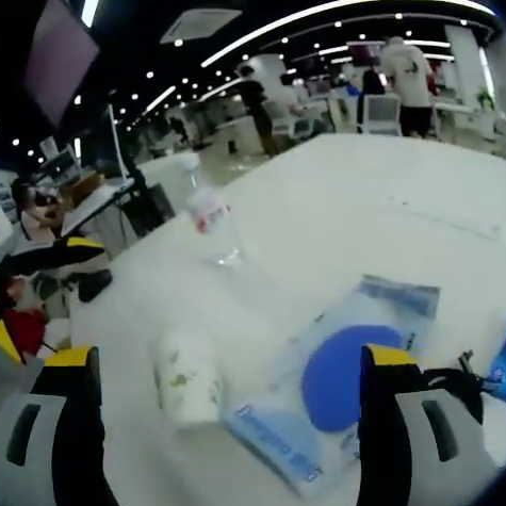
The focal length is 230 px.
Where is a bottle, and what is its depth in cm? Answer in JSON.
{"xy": [208, 208], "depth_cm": 30.1}
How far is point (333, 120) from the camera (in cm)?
282.3
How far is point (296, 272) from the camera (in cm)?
28.6
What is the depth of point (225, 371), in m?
0.207
